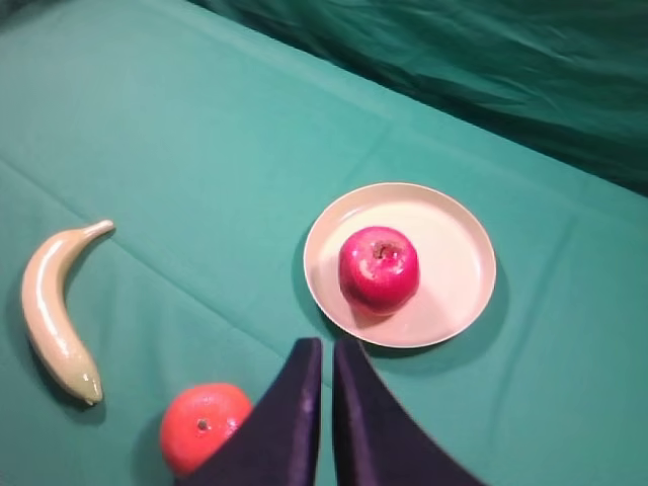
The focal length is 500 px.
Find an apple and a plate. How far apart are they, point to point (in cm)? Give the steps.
Apple: at (379, 272), depth ≈ 42.4 cm
Plate: at (451, 242), depth ≈ 51.6 cm
Offset in the image plane ≈ 8.8 cm
Depth offset = 51.6 - 42.4 = 9.2 cm
Straight-line distance = √(offset in the image plane² + depth offset²) = √(8.8² + 9.2²) = 12.7 cm
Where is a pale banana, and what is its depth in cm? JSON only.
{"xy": [57, 343], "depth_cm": 44.6}
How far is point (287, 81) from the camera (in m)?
0.669
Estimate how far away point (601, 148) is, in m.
0.573
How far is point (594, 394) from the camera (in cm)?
43.2
